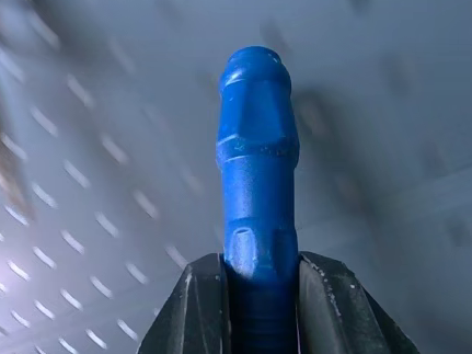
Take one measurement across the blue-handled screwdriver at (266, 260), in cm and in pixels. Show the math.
True span ~ 1.6 cm
Opposite edges: (225, 262), (298, 260)
Span in the image = sqrt((298 - 225)**2 + (262 - 260)**2) = 73 px
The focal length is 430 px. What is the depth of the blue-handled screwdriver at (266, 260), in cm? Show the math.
Distance from the camera = focal length * true span / span in the image = 430 * 1.6 / 73 = 9.4 cm
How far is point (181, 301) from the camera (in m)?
0.080
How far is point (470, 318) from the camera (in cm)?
13.8
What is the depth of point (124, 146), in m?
0.170
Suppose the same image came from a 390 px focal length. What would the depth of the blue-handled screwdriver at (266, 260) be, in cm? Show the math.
Distance from the camera = focal length * true span / span in the image = 390 * 1.6 / 73 = 8.5 cm
